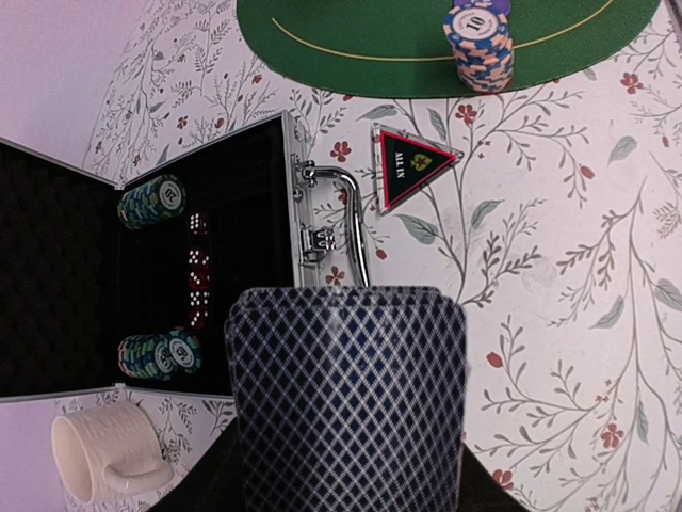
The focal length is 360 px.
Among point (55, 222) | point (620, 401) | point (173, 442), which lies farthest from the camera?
point (173, 442)

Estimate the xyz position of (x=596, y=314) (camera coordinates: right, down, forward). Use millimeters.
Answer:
(154, 38, 178)

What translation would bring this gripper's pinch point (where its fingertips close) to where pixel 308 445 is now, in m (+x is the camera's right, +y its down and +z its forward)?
(-0.006, -0.013, -0.028)

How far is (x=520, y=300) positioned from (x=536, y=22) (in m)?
0.209

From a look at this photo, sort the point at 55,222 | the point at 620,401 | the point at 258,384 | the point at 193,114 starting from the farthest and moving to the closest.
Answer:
the point at 193,114
the point at 55,222
the point at 620,401
the point at 258,384

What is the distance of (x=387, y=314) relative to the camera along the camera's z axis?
0.221 feet

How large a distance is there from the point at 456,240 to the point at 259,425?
183 millimetres

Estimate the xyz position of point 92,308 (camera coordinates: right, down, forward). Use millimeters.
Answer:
(-227, 53, 281)

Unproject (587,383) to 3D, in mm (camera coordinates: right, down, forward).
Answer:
(150, 79, 173)

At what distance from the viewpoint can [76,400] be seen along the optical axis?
0.375 metres

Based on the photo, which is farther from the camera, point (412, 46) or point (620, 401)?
point (412, 46)

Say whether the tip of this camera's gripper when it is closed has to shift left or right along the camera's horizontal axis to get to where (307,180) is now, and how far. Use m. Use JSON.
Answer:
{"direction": "left", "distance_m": 0.021}

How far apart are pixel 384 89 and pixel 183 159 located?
0.583ft

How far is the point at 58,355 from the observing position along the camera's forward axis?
0.772 feet

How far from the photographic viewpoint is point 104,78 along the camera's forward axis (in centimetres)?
44.9

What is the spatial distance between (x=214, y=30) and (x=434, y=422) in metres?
0.451

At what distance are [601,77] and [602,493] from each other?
28.0cm

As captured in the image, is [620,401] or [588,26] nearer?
[620,401]

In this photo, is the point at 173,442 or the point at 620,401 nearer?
the point at 620,401

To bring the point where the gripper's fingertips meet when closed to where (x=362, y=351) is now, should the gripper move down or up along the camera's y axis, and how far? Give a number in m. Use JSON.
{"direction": "up", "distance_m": 0.033}

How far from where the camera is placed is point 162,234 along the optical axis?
30.8 cm

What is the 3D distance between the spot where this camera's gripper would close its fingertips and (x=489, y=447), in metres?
0.152

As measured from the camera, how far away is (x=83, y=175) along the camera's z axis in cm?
28.1

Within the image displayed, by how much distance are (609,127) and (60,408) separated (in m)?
0.705

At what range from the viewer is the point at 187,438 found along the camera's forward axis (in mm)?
285

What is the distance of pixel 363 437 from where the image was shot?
6.4 centimetres

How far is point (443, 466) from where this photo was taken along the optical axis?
62 millimetres
